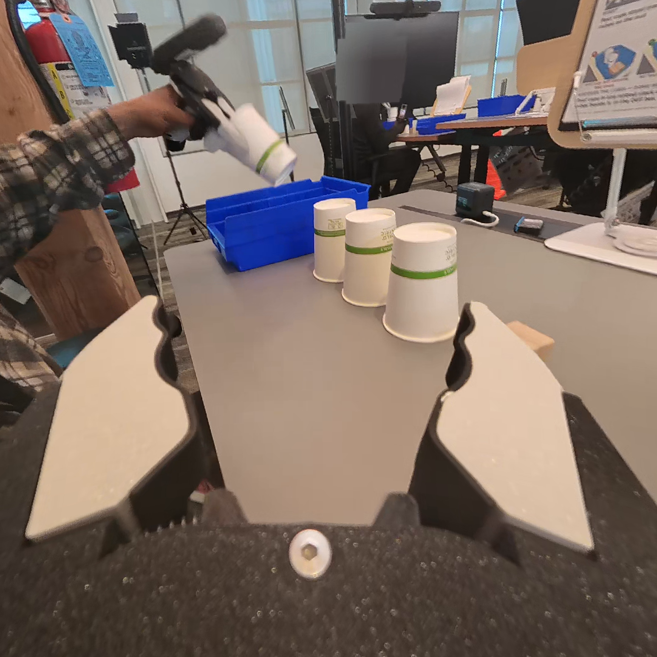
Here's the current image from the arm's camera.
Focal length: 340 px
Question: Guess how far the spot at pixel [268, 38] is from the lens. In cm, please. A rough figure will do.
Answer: About 439 cm

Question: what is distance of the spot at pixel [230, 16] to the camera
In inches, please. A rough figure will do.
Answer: About 159 in

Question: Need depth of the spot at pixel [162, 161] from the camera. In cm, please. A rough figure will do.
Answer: About 421 cm

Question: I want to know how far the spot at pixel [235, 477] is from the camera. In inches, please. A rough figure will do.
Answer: About 10 in

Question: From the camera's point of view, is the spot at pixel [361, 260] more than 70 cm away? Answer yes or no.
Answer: No

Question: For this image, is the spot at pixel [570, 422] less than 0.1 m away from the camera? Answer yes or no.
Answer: Yes

